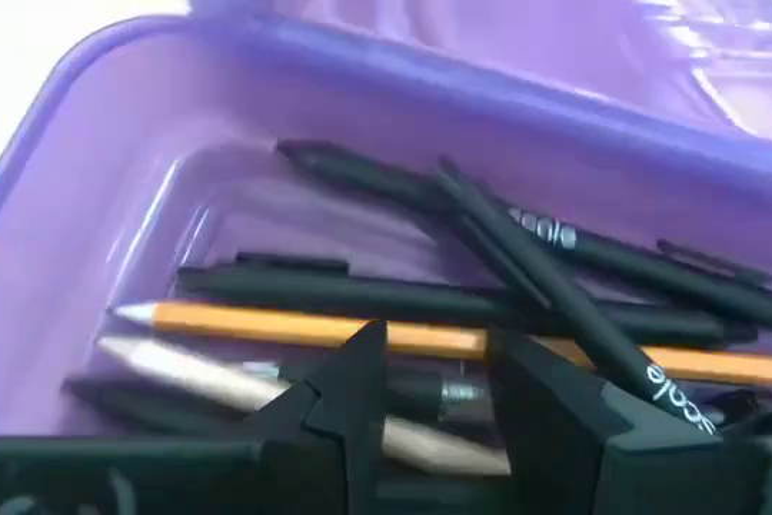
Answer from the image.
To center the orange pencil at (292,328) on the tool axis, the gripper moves 3cm to the left and 0cm up.
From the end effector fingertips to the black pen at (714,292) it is 7cm.
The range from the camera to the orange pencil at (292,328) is 11cm.
